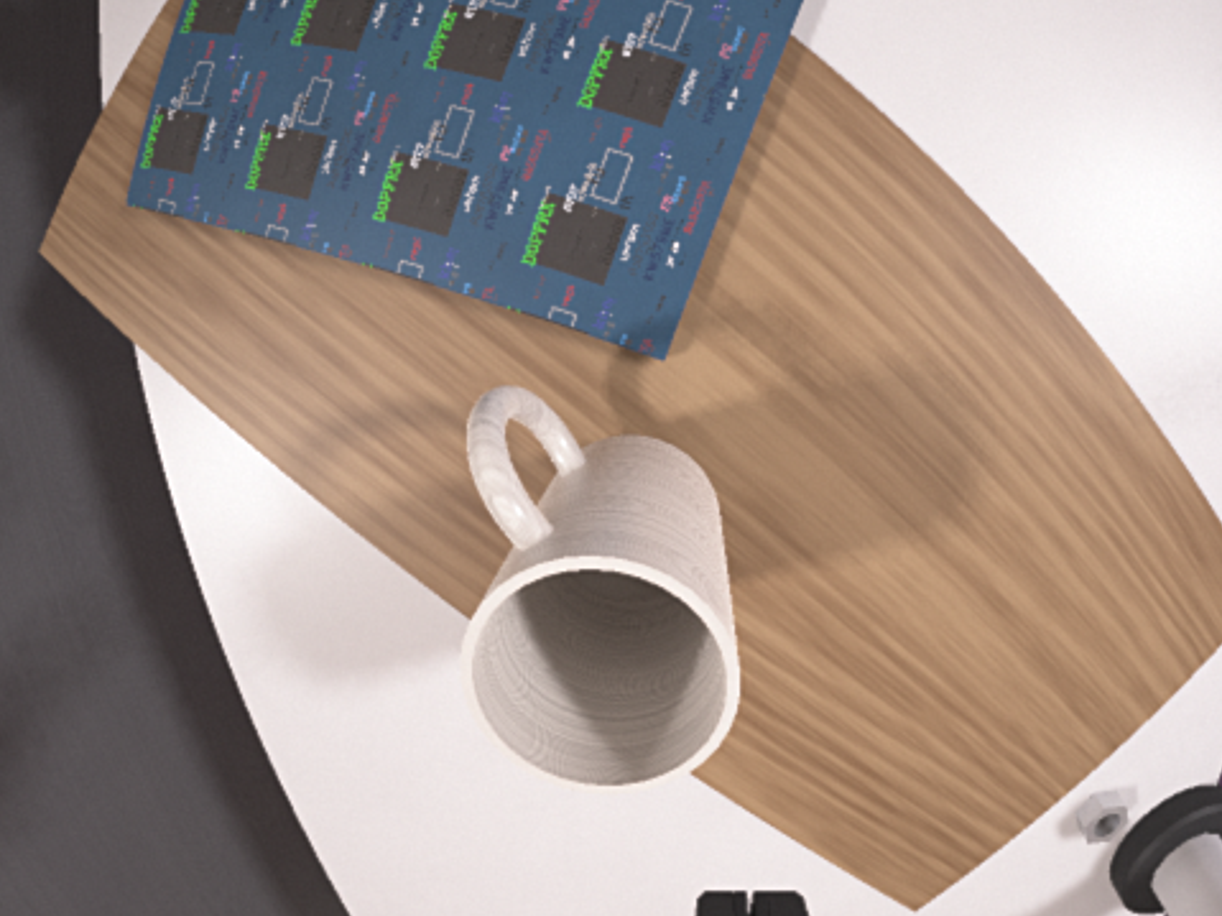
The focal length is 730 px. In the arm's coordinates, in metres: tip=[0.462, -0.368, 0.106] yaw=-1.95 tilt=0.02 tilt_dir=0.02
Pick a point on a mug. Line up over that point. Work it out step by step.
Mug: pixel (600, 636)
Where the gripper would land: (728, 668)
Offset right in the picture ~ -0.038 m
Offset up in the picture ~ -0.036 m (as if seen from straight overhead; perspective puts the point's pixel above the landing spot)
Picture right, in the arm's axes = (cos(yaw), sin(yaw)) = (cos(-1.95), sin(-1.95)) = (-0.370, -0.929)
Picture up, in the arm's axes = (-sin(yaw), cos(yaw)) = (0.929, -0.370)
Move = offset right * picture right + offset up * picture up = -0.038 * (-0.370, -0.929) + (-0.036) * (0.929, -0.370) = (-0.019, 0.049) m
Goal = tip + move = (0.462, -0.368) + (-0.019, 0.049) = (0.443, -0.319) m
Length of the move = sqrt((-0.019)**2 + 0.049**2) = 0.053 m
Lined up to begin with (within 0.02 m)? 0.053 >= 0.02, so no
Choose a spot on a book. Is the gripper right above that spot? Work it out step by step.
Book: pixel (478, 105)
Where the gripper would land: (728, 668)
Offset right in the picture ~ -0.084 m
Offset up in the picture ~ 0.145 m
Picture right, in the arm's axes = (cos(yaw), sin(yaw)) = (cos(-1.95), sin(-1.95)) = (-0.370, -0.929)
Picture up, in the arm's axes = (-sin(yaw), cos(yaw)) = (0.929, -0.370)
Move = offset right * picture right + offset up * picture up = -0.084 * (-0.370, -0.929) + 0.145 * (0.929, -0.370) = (0.166, 0.024) m
Goal = tip + move = (0.462, -0.368) + (0.166, 0.024) = (0.628, -0.344) m
Length of the move = sqrt(0.166**2 + 0.024**2) = 0.168 m
Lined up (within 0.02 m)? 0.168 >= 0.02, so no
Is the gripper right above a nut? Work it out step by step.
Nut: pixel (1098, 807)
Where the gripper would land: (728, 668)
Offset right in the picture ~ 0.211 m
Offset up in the picture ~ -0.151 m
Picture right, in the arm's axes = (cos(yaw), sin(yaw)) = (cos(-1.95), sin(-1.95)) = (-0.370, -0.929)
Picture up, in the arm's axes = (-sin(yaw), cos(yaw)) = (0.929, -0.370)
Move = offset right * picture right + offset up * picture up = 0.211 * (-0.370, -0.929) + (-0.151) * (0.929, -0.370) = (-0.218, -0.140) m
Goal = tip + move = (0.462, -0.368) + (-0.218, -0.140) = (0.244, -0.508) m
Length of the move = sqrt((-0.218)**2 + (-0.140)**2) = 0.259 m
Lined up (within 0.02 m)? 0.259 >= 0.02, so no
